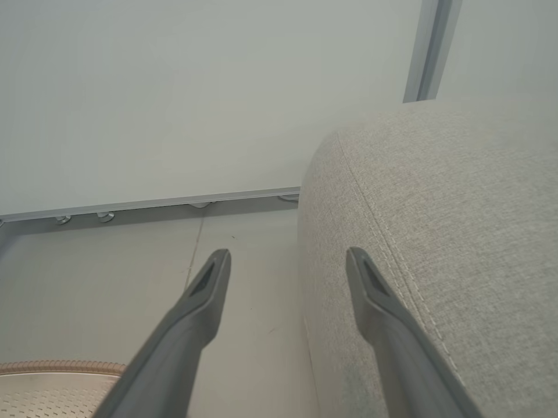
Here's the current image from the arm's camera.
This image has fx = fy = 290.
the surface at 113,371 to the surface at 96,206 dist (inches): 19.7
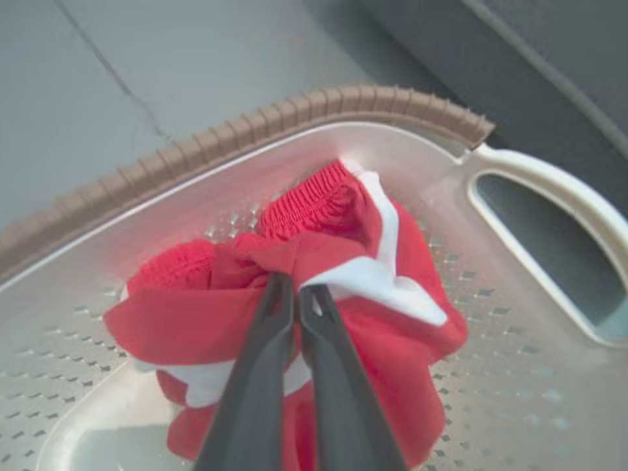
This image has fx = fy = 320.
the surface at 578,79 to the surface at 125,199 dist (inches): 11.4
